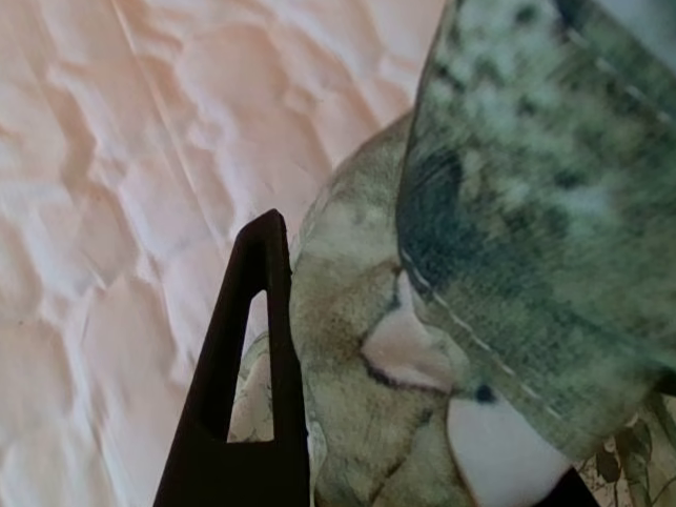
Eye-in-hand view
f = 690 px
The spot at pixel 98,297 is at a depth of 40 centimetres.
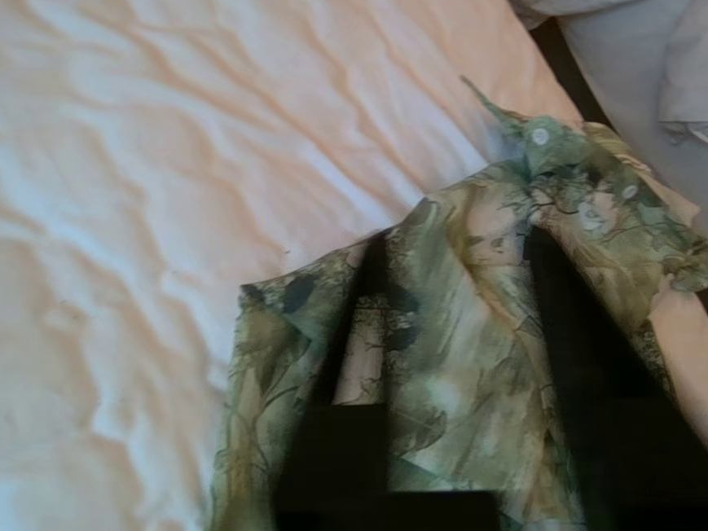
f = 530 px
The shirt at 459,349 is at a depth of 32 centimetres.
